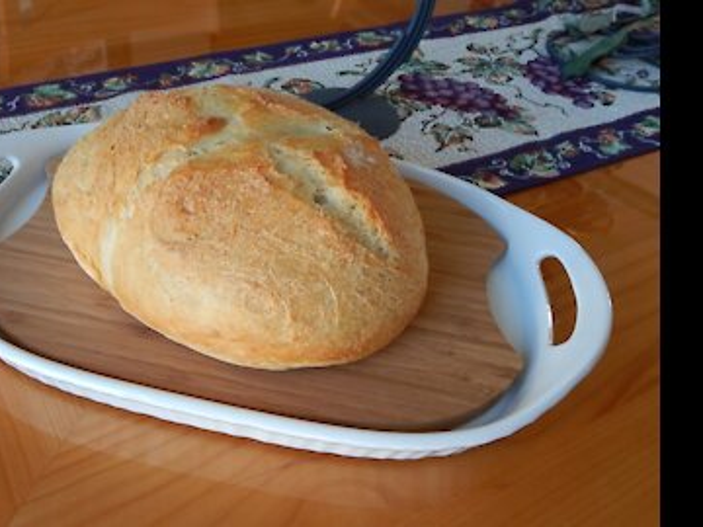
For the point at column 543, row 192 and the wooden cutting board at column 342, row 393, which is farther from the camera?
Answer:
the point at column 543, row 192
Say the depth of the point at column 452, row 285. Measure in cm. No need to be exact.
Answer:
58 centimetres
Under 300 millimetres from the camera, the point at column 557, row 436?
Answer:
no
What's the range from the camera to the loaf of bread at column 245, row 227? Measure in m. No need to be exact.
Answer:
0.51 metres
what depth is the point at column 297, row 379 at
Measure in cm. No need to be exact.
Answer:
52 centimetres
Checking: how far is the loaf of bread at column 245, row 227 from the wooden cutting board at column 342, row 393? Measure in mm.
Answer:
101 millimetres
